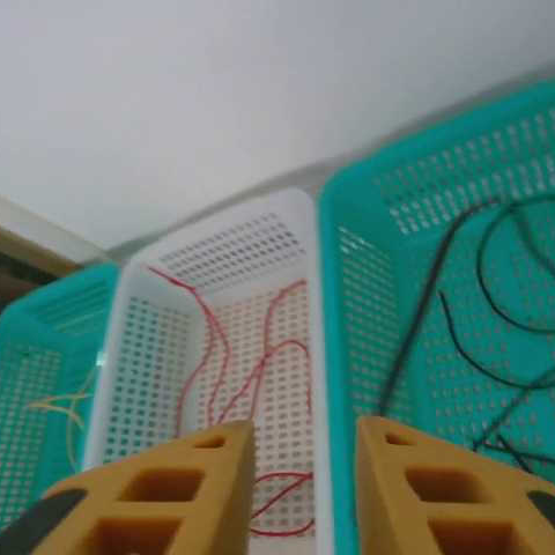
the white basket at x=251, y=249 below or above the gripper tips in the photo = above
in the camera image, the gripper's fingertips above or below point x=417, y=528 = above
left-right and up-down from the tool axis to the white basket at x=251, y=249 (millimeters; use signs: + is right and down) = [-64, 130]
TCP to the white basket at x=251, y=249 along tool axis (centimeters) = 39.6
